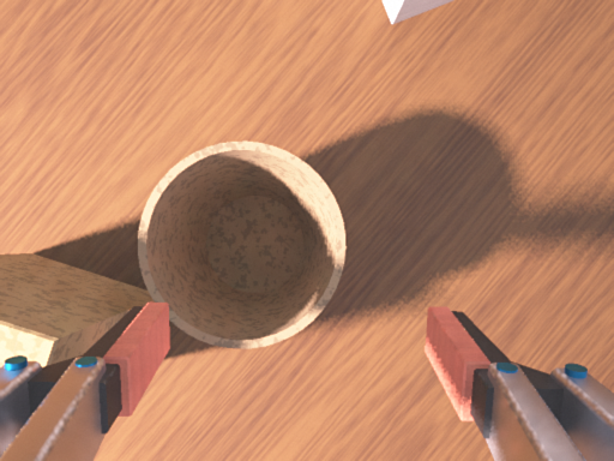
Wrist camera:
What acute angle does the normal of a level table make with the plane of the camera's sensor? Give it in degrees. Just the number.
88
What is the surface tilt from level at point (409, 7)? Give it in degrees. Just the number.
90
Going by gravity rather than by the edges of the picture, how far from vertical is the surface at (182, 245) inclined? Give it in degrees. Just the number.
9
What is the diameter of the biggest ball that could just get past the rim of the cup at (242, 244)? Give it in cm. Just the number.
6.6
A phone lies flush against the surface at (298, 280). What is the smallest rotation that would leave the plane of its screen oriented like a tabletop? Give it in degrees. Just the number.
78
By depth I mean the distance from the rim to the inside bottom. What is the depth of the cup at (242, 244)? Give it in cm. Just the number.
7.5
